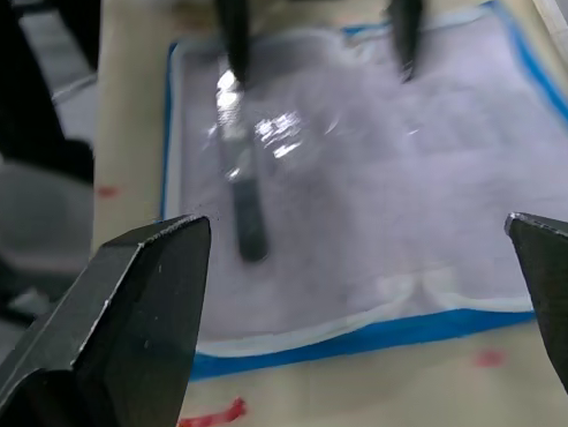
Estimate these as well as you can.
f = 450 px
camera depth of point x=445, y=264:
162 millimeters
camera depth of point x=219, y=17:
218 millimeters
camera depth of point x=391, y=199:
179 millimeters
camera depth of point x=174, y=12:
257 millimeters
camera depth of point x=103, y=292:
62 millimeters
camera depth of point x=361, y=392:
144 millimeters
